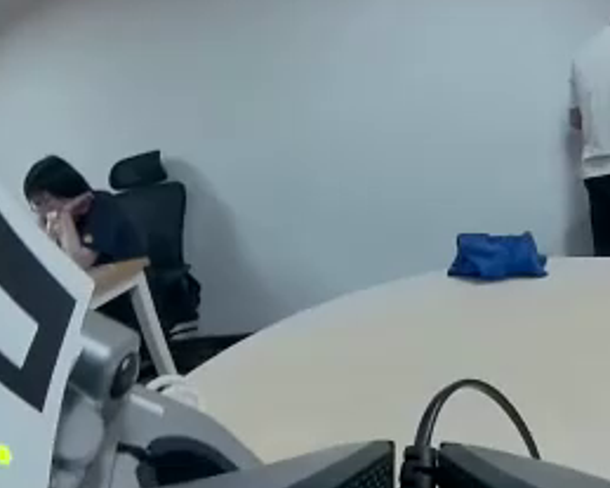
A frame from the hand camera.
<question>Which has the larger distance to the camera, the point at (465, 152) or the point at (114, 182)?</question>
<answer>the point at (114, 182)</answer>
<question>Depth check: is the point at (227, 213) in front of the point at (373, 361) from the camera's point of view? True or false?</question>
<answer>false</answer>
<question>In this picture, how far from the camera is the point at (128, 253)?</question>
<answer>approximately 1.64 m</answer>
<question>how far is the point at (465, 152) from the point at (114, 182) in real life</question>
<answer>approximately 1.65 m</answer>
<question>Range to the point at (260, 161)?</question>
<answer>approximately 1.68 m</answer>
